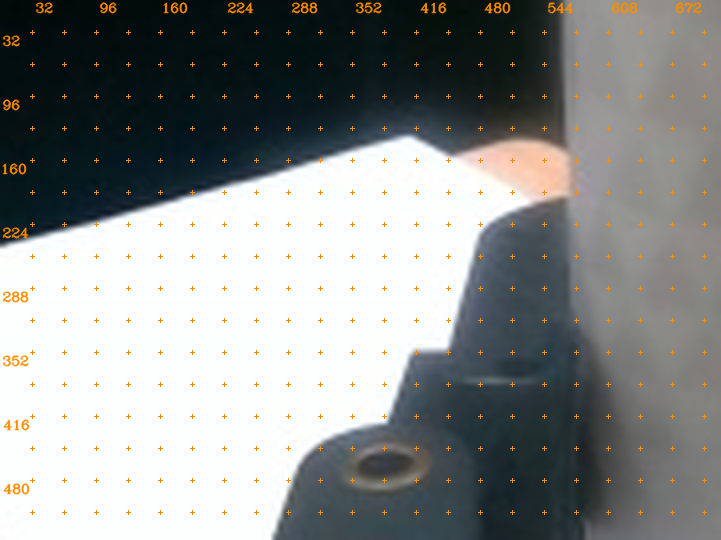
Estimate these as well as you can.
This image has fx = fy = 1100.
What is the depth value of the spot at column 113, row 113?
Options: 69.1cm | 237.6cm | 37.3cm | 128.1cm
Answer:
128.1cm
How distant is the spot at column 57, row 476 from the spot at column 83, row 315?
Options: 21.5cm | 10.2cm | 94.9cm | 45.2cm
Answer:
10.2cm
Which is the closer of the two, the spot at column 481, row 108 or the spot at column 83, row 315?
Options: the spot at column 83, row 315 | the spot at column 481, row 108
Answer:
the spot at column 83, row 315
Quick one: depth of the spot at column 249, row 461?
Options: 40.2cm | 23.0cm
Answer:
40.2cm
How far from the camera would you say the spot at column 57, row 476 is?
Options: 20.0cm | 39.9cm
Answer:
39.9cm
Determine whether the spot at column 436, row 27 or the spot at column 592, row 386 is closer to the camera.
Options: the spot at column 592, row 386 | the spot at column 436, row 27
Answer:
the spot at column 592, row 386
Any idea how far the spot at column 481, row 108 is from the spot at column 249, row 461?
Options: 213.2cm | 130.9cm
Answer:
130.9cm
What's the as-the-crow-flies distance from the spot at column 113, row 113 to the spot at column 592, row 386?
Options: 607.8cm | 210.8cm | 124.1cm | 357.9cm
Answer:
124.1cm
